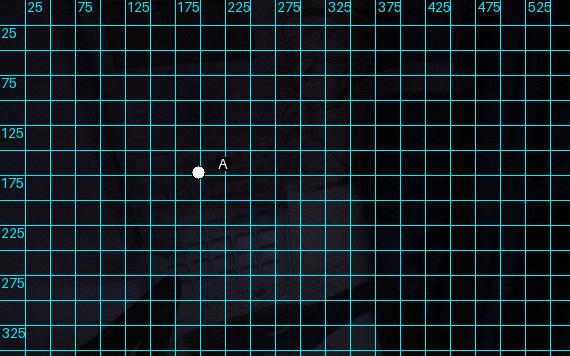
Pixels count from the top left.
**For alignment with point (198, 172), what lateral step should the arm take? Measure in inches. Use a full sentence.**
Seen from the wrist camera, point (198, 172) is offset from the fingertips by 1.4 inches to the left.

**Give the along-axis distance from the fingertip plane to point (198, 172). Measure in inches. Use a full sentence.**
In the pointing direction, the distance still to close between the jaws and point (198, 172) is 1.1 inches.

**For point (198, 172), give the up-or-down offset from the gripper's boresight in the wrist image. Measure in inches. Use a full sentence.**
Aligning the fingers with point (198, 172), as seen in the wrist camera, takes a vertical move of 1.7 inches up.

